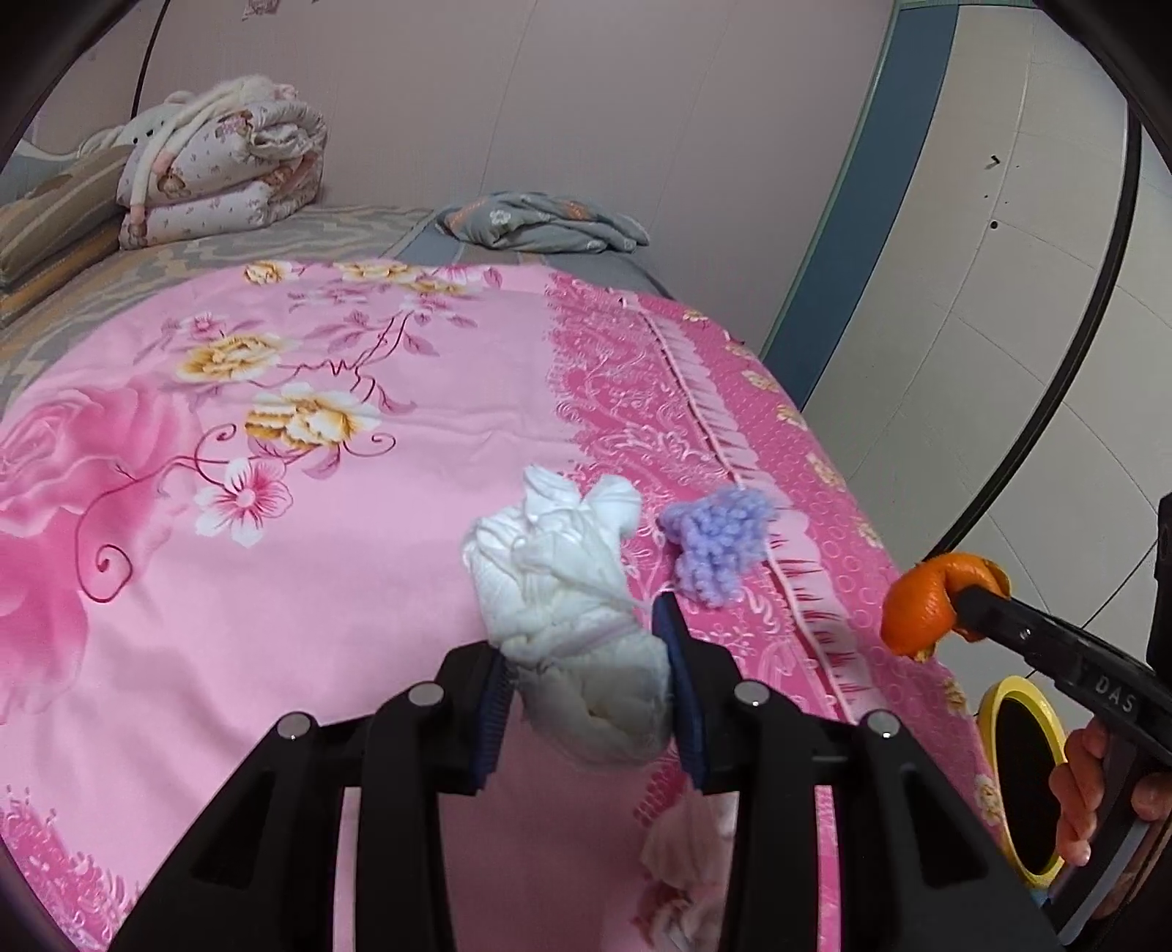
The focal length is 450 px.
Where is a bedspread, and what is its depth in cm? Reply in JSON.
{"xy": [308, 586], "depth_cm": 17.9}
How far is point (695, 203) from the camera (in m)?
1.287
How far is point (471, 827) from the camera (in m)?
0.125
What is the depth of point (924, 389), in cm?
90.2
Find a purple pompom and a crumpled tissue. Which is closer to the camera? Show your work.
Purple pompom: pixel (715, 546), depth ≈ 21.5 cm
Crumpled tissue: pixel (579, 623), depth ≈ 9.1 cm
Depths: 9.1 < 21.5
Closer: crumpled tissue
